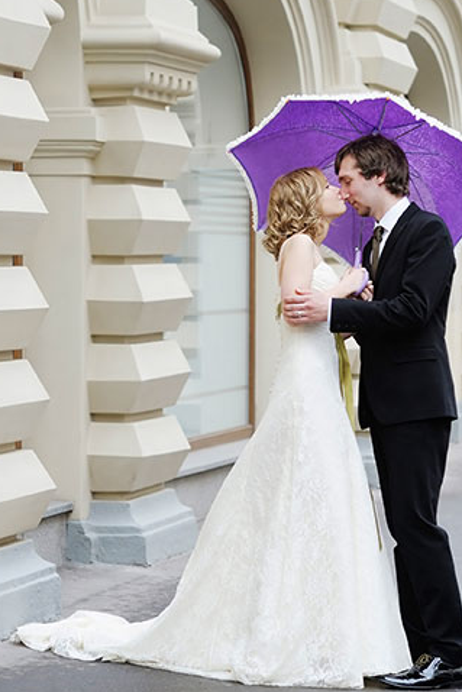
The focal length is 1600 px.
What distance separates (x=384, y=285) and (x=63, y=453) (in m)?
2.74

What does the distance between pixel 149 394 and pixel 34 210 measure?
189 cm

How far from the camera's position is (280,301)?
5.79 m

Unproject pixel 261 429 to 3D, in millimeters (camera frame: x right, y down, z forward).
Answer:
(109, 300, 5770)

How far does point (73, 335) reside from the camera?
779 cm

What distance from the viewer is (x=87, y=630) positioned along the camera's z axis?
239 inches

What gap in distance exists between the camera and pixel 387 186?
5585mm

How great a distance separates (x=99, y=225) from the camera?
775 cm

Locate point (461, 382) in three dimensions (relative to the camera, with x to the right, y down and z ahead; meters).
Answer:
(2.03, 0.33, 14.14)

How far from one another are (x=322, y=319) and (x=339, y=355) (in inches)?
14.3

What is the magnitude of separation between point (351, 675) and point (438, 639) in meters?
0.32

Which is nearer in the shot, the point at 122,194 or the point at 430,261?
the point at 430,261

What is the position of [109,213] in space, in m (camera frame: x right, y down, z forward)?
(-0.59, -0.64, 7.74)

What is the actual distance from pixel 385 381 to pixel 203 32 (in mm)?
5017

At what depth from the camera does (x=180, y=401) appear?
9.67m

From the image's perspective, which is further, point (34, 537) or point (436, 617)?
point (34, 537)

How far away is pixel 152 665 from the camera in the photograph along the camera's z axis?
19.0 ft

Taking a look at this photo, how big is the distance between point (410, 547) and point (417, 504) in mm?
154

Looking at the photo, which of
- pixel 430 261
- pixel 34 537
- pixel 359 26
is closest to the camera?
pixel 430 261

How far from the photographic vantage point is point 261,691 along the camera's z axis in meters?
5.48

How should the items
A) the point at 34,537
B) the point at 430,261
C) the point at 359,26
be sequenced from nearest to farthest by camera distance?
the point at 430,261, the point at 34,537, the point at 359,26

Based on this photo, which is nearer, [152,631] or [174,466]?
[152,631]

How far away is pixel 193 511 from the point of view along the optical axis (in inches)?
344
